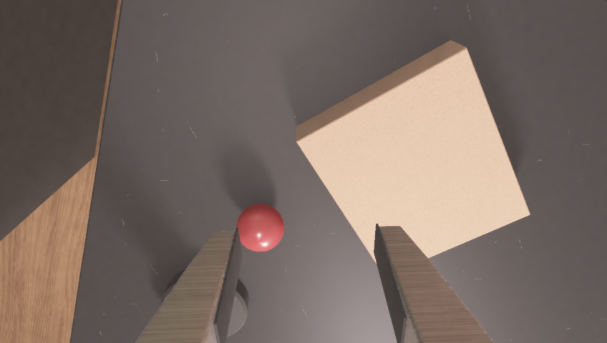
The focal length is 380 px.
Input: Determine the left-right offset of the box seen at (417, 155) from the fingertips. [inches] A rough figure will do.
Output: Right by 4 in
Input: Is the box seen at (417, 155) beyond where the jaws end up after a 8 in advance along their pointing direction? Yes or no?
Output: No
Input: Is the ball seen at (260, 227) on the gripper's line, within 2 in? Yes or no?
Output: No
